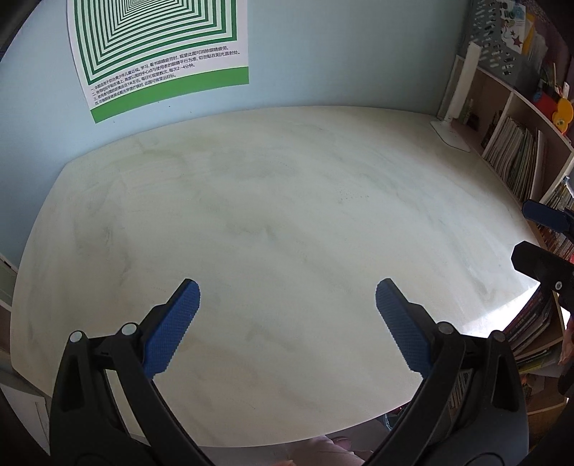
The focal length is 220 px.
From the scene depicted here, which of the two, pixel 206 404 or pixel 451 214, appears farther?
pixel 451 214

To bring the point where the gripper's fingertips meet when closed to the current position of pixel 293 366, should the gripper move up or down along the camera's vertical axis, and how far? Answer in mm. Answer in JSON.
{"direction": "down", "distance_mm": 119}

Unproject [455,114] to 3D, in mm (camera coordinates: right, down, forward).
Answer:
(550, -360, 499)

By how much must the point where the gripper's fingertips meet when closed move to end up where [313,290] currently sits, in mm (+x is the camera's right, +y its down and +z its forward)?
(31, 45, 128)

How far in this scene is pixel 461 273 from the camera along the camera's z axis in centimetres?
26.6

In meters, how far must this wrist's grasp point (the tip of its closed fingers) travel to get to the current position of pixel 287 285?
0.137

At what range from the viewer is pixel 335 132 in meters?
0.481

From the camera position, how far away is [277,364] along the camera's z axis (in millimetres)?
204

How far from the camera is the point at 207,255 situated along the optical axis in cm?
28.3

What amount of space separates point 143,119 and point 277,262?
0.572 metres

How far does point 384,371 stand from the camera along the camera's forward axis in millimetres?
195

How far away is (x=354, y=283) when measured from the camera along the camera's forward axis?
0.263 metres

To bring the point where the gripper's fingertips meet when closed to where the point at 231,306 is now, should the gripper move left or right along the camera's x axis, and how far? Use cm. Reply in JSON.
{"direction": "left", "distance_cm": 6.6}

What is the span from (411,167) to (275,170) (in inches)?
11.59

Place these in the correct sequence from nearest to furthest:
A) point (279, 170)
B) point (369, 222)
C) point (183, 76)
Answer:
1. point (369, 222)
2. point (279, 170)
3. point (183, 76)

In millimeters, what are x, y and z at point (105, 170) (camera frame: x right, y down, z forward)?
(-457, -135, 402)

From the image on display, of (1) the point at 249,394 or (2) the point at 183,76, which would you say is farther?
(2) the point at 183,76

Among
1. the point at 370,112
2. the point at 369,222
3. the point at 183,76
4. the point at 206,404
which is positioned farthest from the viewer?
the point at 370,112

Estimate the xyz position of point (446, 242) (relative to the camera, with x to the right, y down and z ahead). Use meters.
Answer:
(0.267, 0.032, 0.301)

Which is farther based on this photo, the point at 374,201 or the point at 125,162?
the point at 125,162

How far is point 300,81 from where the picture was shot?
1.696ft

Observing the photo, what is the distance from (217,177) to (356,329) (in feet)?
1.069

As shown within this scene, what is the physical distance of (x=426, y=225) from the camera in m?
0.322

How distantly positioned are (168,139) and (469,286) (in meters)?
0.690

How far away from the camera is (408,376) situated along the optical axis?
187 mm

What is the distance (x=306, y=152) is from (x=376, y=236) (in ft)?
0.723

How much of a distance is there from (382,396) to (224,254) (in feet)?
0.883
